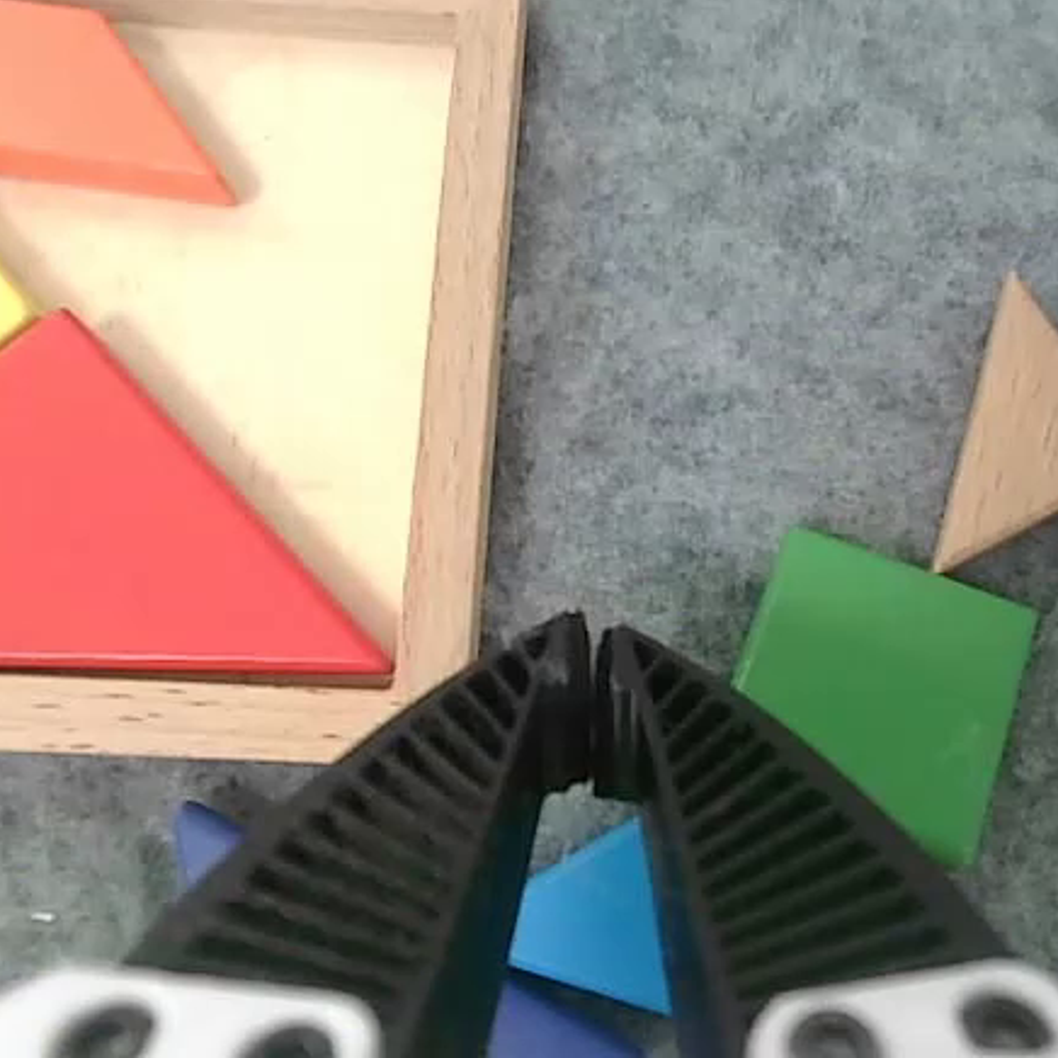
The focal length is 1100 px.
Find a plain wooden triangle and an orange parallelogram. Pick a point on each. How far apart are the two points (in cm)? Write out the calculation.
Plain wooden triangle: pixel (1030, 430), depth ≈ 16.1 cm
Orange parallelogram: pixel (35, 98), depth ≈ 16.3 cm
Gap across the image ≈ 15.4 cm
Depth gap = 16.3 - 16.1 = 0.2 cm
Total distance = sqrt(gap across the image^2 + depth gap^2) = sqrt(15.4^2 + 0.2^2) = 15.4 cm
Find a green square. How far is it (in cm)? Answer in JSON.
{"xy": [894, 680], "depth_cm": 14.6}
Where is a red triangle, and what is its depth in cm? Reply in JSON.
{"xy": [74, 525], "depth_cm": 14.8}
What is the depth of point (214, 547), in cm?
14.8
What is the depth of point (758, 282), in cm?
17.3
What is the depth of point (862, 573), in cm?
15.1
